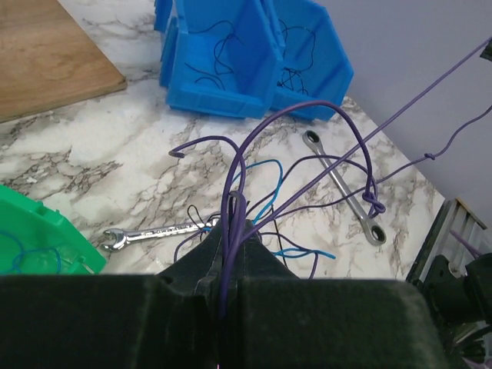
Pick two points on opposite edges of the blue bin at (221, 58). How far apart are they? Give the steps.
Real size ≈ 16.6 cm
Edge pixels: (161, 58), (280, 58)
Size in pixels = 280 − 161 = 119 px
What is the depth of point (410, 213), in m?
0.580
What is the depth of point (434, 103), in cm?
62.5
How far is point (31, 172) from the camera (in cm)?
31.2
